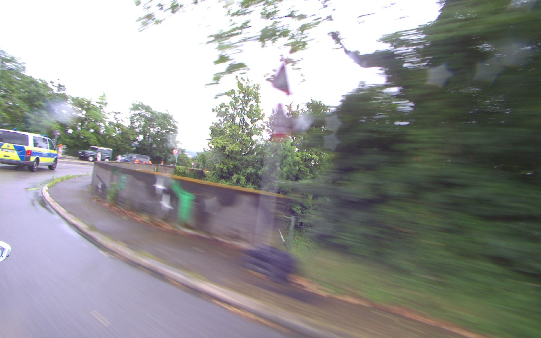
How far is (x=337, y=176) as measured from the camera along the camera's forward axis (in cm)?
554

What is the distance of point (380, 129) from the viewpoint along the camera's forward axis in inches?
190

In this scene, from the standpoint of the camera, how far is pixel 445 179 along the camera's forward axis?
433 centimetres

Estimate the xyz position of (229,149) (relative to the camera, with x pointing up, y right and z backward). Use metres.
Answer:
(2.71, -4.35, -28.43)

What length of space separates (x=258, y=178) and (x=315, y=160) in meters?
11.9

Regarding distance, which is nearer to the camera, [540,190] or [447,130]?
[540,190]

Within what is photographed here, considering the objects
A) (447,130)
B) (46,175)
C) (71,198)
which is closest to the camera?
(447,130)

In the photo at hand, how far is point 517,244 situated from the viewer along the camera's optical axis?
3689 mm

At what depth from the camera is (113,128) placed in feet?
135

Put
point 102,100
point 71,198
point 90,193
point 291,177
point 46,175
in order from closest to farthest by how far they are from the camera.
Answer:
point 71,198
point 90,193
point 46,175
point 291,177
point 102,100

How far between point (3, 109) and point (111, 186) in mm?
32042

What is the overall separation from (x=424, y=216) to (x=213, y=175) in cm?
3255

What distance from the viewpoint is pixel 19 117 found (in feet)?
98.0

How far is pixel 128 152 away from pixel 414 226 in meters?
50.9

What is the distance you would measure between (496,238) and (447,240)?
619 mm

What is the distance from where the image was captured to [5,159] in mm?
13559

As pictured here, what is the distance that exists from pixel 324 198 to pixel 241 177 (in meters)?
23.8

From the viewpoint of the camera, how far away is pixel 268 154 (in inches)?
1169

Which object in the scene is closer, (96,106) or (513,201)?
(513,201)

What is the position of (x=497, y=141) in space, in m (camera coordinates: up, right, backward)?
(0.47, 3.14, -3.87)

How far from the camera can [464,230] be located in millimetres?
4247

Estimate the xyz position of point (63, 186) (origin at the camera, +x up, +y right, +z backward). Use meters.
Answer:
(-0.37, -8.06, -10.76)
